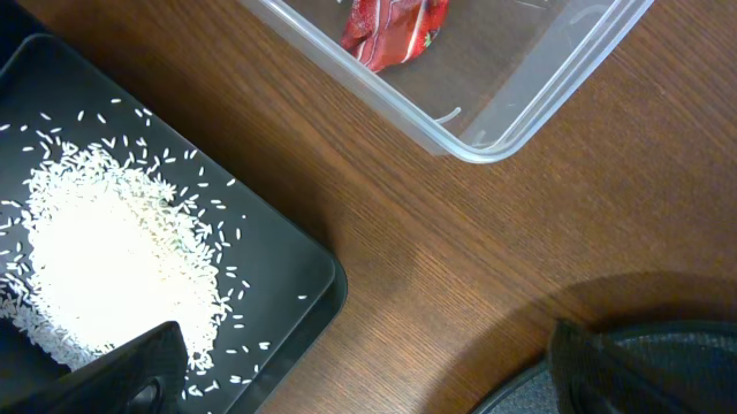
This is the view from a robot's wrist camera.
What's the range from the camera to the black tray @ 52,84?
236 mm.
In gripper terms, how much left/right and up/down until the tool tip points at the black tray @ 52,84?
Left by 202 mm, up by 39 mm.
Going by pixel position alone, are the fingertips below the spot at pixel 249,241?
Yes.
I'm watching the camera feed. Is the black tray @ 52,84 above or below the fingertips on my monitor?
Above.
